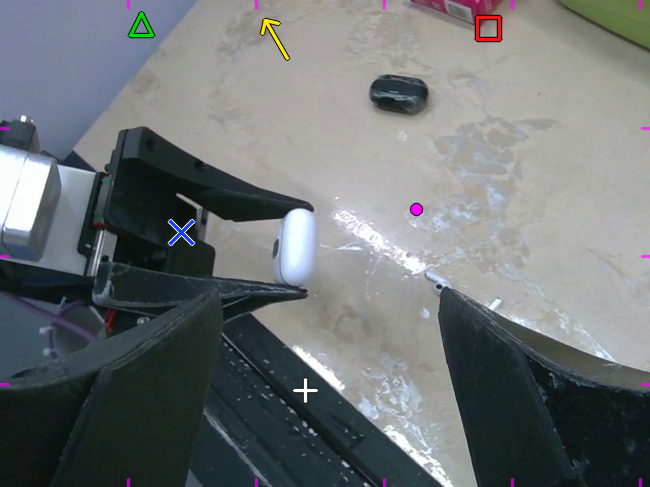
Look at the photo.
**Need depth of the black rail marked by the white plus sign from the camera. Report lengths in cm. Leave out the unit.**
38.3

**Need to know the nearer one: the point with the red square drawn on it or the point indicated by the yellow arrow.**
point with the red square drawn on it

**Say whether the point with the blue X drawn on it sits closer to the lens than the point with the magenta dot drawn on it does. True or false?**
True.

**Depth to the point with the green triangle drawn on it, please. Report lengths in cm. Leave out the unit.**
62.2

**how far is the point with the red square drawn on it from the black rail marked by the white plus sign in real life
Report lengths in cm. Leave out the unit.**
44.2

